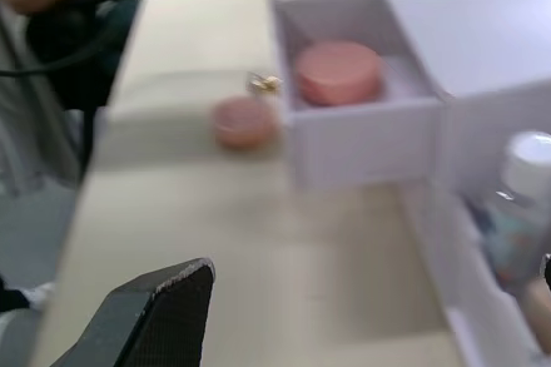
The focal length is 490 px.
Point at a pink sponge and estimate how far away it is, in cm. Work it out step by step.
Position in the image: (337, 72)
Edges: (296, 73), (380, 73)
Apparent size = 380 - 296 = 84 px
True size: about 5.7 cm
Depth = focal length * true size / apparent size = 490 * 5.7 / 84 = 33.2 cm
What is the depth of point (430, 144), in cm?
27.4
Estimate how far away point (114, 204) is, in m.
0.384
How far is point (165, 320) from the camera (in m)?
0.076
